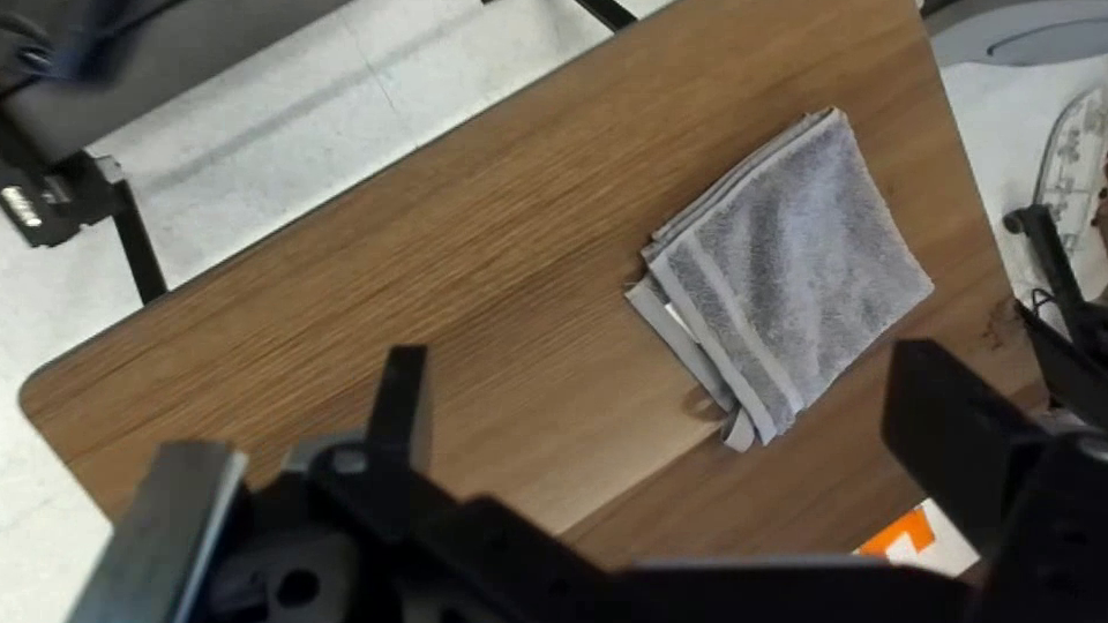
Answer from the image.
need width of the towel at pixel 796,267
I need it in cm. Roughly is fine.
Somewhere near 20 centimetres.
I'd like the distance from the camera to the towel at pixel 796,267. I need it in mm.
Looks like 616 millimetres.
